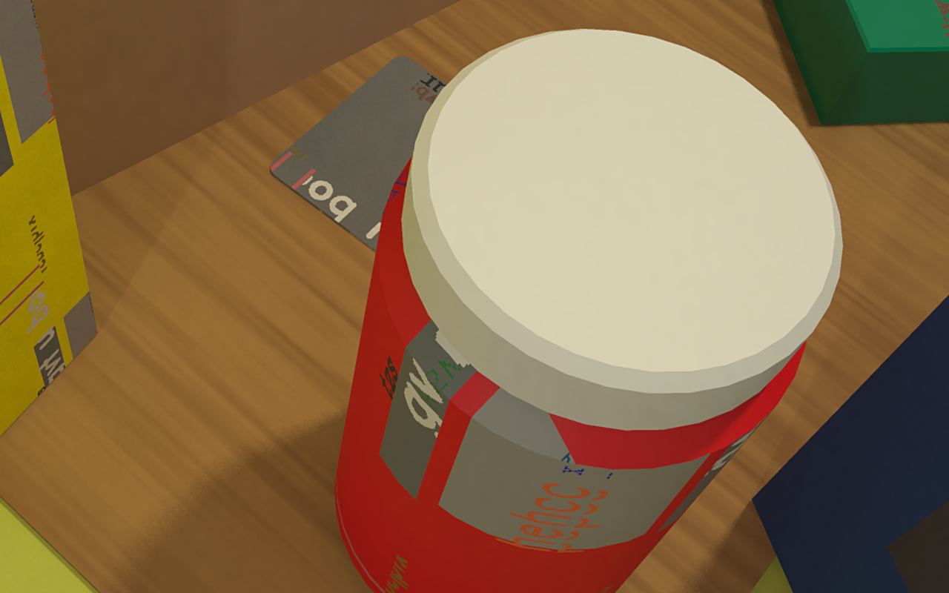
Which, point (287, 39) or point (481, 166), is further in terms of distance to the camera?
point (287, 39)

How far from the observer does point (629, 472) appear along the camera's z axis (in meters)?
0.17

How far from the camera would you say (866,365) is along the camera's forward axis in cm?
30.1

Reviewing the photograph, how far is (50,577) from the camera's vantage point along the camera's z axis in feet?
0.80

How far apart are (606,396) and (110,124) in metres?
0.17

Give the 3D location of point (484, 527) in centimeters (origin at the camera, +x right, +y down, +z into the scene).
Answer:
(0.2, 3.6, 19.1)

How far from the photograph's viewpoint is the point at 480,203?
16.0 centimetres

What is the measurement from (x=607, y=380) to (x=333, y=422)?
129mm

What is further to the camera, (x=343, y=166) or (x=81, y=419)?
(x=343, y=166)

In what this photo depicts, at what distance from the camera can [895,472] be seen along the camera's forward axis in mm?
222

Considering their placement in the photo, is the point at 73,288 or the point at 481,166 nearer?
the point at 481,166

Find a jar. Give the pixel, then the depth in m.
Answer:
[575, 313], 0.153 m

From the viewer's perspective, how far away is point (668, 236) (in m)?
0.16

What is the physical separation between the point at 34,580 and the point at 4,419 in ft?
0.11

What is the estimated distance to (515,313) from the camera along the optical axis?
0.15 metres

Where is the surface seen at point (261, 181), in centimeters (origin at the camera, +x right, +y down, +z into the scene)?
(-5.3, -2.8, 29.9)

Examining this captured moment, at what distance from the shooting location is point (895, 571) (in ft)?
0.75

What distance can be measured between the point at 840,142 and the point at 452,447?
0.670 feet
